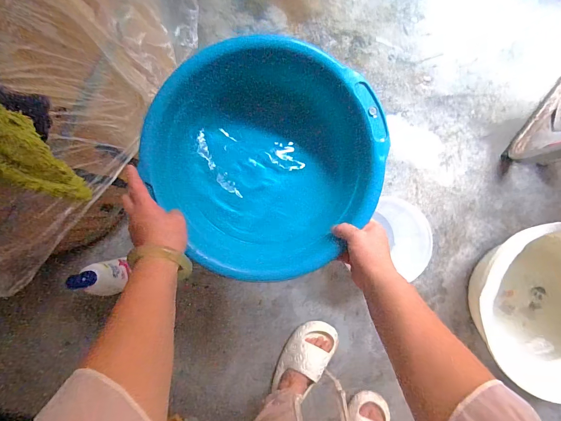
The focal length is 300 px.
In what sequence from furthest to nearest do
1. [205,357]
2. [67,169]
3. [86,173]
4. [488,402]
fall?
[205,357] → [86,173] → [67,169] → [488,402]

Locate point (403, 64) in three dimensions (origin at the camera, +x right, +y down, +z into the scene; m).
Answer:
(0.383, -0.453, 0.936)

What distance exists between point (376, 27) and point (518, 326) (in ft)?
3.181

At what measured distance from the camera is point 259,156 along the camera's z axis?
522 mm

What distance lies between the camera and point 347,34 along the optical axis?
3.133ft

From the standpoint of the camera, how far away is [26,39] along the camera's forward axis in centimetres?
38.2

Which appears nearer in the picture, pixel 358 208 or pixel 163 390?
pixel 163 390

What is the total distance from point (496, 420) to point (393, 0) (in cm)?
112.0

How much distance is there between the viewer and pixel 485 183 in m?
0.882

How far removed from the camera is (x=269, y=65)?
433mm

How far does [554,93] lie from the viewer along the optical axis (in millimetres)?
877

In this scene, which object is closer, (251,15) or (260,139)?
(260,139)

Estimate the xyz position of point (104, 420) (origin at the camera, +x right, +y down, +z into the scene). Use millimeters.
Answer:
(-124, 148, 213)

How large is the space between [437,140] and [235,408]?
3.180ft

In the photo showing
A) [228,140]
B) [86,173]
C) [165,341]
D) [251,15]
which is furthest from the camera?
[251,15]

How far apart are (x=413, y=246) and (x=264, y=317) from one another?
17.69 inches

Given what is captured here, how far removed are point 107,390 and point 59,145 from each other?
1.405 ft

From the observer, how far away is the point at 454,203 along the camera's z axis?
0.876 metres

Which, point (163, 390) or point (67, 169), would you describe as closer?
point (163, 390)

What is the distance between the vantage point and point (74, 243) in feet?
2.559

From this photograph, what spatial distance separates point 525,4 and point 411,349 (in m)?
1.226

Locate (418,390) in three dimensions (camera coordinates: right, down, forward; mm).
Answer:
(131, 170, 286)

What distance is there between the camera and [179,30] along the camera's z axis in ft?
2.421
